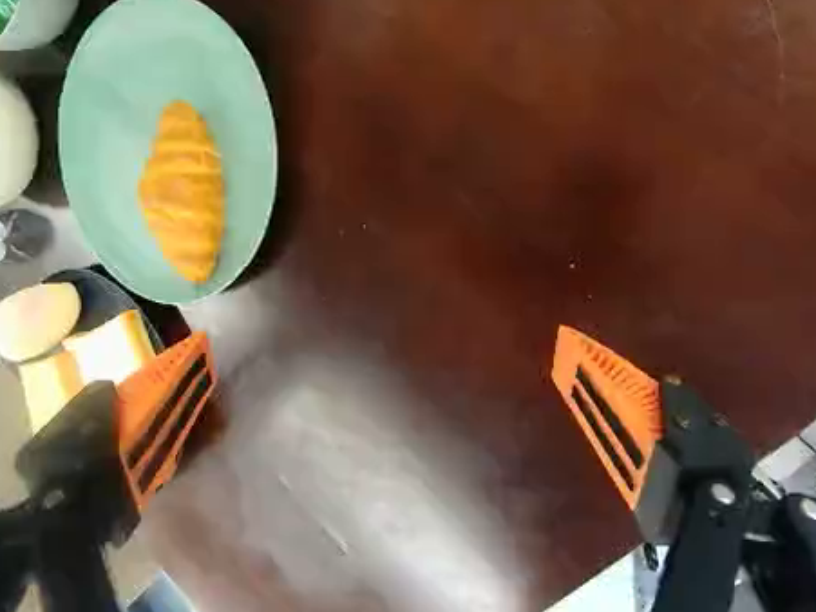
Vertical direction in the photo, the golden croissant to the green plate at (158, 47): up.
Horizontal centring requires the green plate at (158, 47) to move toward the right.
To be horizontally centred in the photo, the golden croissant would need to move right.
